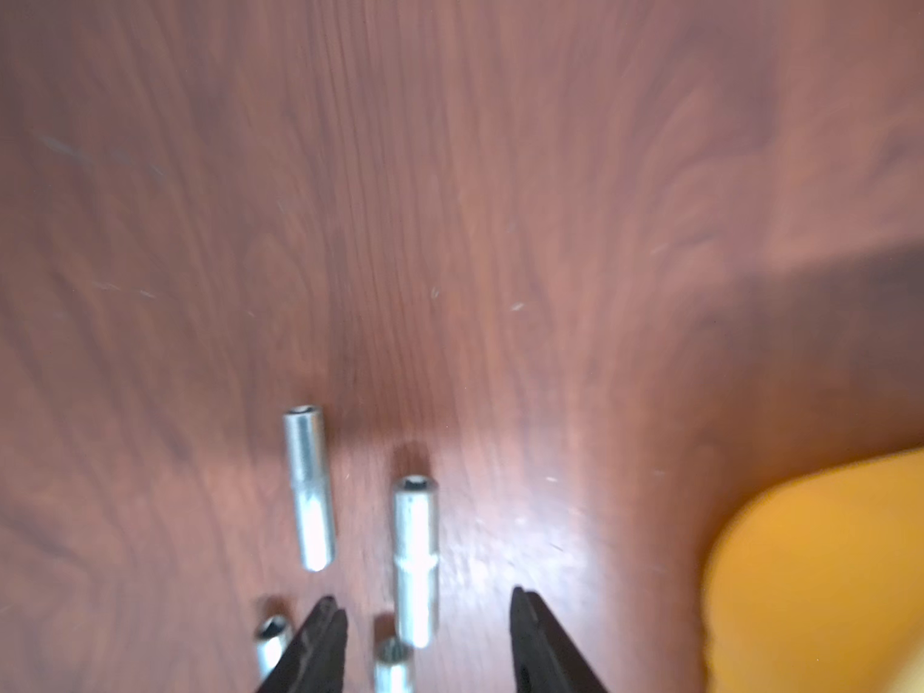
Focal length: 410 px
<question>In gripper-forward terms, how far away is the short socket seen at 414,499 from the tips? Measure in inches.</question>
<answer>approx. 1.2 inches</answer>
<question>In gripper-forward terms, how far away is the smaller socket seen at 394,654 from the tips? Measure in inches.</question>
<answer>approx. 0.8 inches</answer>
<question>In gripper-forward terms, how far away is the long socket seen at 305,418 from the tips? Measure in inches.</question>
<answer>approx. 1.6 inches</answer>
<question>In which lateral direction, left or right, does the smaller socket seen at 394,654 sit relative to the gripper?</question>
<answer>left</answer>
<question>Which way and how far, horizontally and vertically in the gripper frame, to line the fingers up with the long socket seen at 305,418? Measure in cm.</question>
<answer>left 3.9 centimeters, up 2.1 centimeters</answer>
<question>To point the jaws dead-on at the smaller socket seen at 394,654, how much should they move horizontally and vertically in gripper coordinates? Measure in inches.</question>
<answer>left 0.5 inches, down 2.2 inches</answer>
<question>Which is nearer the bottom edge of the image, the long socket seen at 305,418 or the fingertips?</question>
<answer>the fingertips</answer>
